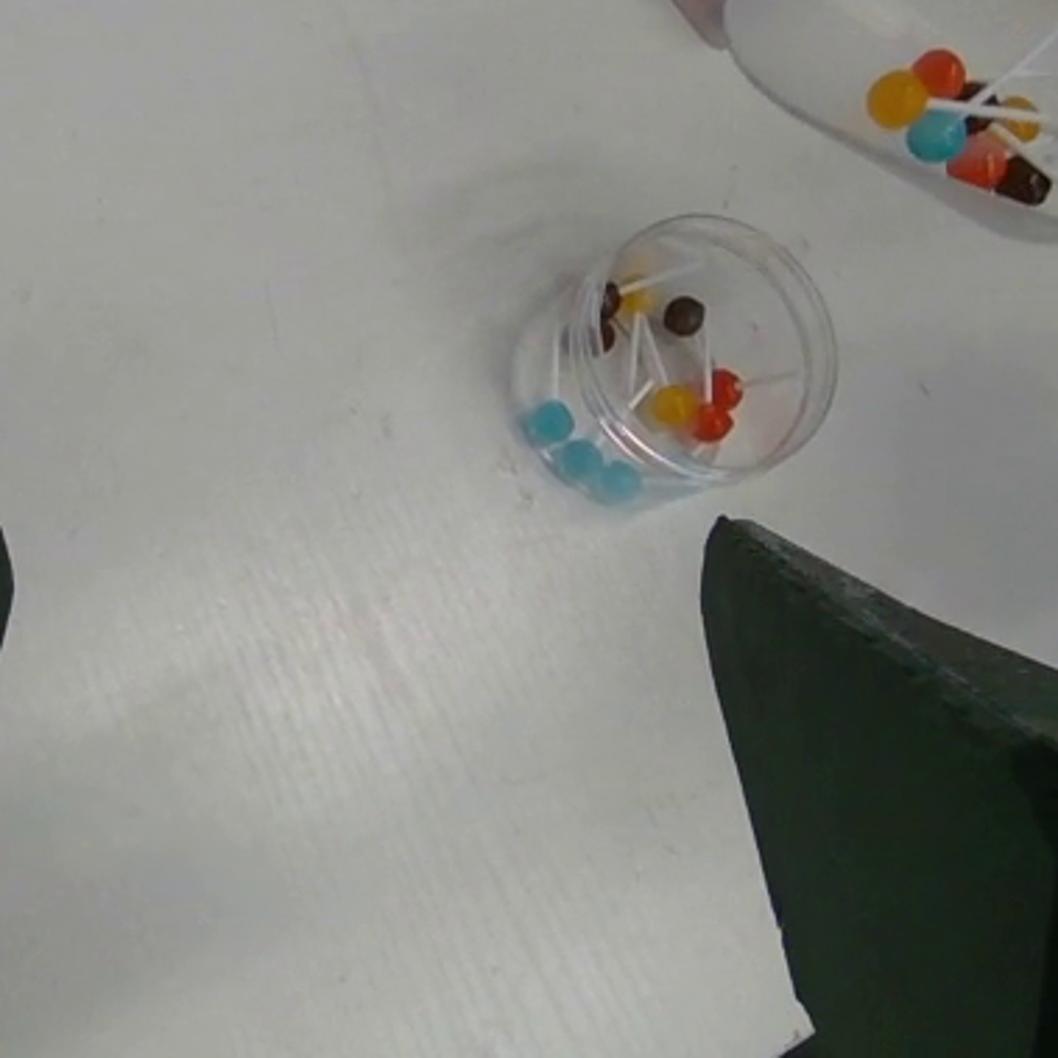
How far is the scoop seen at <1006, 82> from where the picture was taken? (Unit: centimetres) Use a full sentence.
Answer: The estimated depth of the scoop seen at <1006, 82> from the camera is 28.3 cm.
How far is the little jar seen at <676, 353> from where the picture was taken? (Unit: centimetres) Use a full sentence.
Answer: The estimated depth of the little jar seen at <676, 353> from the camera is 41.2 cm.
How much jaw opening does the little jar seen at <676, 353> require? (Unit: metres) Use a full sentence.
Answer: A grasp on the little jar seen at <676, 353> requires a jaw opening of about 0.084 m.
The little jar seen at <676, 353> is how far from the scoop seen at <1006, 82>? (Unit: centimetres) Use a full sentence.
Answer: A straight line from the scoop seen at <1006, 82> to the little jar seen at <676, 353> would be 14.9 cm long.
